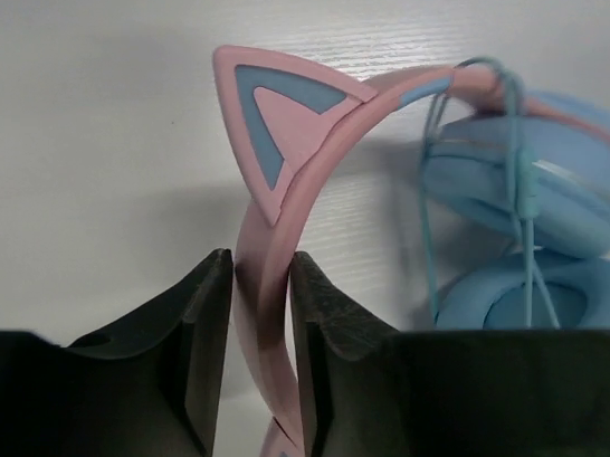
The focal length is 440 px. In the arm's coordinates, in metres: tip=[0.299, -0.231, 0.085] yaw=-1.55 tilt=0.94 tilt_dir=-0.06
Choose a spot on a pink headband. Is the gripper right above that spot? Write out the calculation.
Pink headband: pixel (301, 175)
Going straight down, the gripper lands at: (258, 258)
Error right in the image: about 0.010 m
Error up in the image: about 0.025 m
Image right, in the arm's axes = (cos(yaw), sin(yaw)) = (cos(-1.55), sin(-1.55)) = (0.021, -1.000)
Image up, in the arm's axes = (-sin(yaw), cos(yaw)) = (1.000, 0.021)
Move = error right * image right + error up * image up = 0.010 * (0.021, -1.000) + 0.025 * (1.000, 0.021) = (0.025, -0.009) m
Target = tip + move = (0.299, -0.231) + (0.025, -0.009) = (0.324, -0.240) m
Length of the move = sqrt(0.025^2 + (-0.009)^2) = 0.027 m
Lined up (within 0.02 m)? 0.027 >= 0.02, so no
